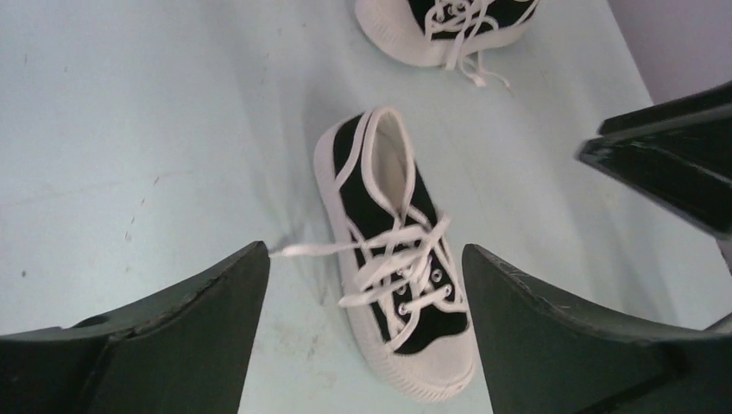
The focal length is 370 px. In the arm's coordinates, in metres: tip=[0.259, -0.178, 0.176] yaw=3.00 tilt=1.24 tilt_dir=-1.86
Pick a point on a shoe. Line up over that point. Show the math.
Shoe: pixel (405, 302)
Spot straight below the gripper: (283, 292)
Error right in the picture ≈ 0.087 m
Error up in the picture ≈ -0.008 m
Picture right, in the arm's axes = (cos(yaw), sin(yaw)) = (cos(3.00), sin(3.00)) = (-0.990, 0.141)
Picture up, in the arm's axes = (-sin(yaw), cos(yaw)) = (-0.141, -0.990)
Move = error right · picture right + error up · picture up = 0.087 · (-0.990, 0.141) + (-0.008) · (-0.141, -0.990) = (-0.085, 0.020) m
Target = tip + move = (0.259, -0.178) + (-0.085, 0.020) = (0.174, -0.158) m
Distance to move = √((-0.085)² + 0.020²) = 0.087 m
Lined up already (within 0.02 m)? 0.087 ≥ 0.02, so no
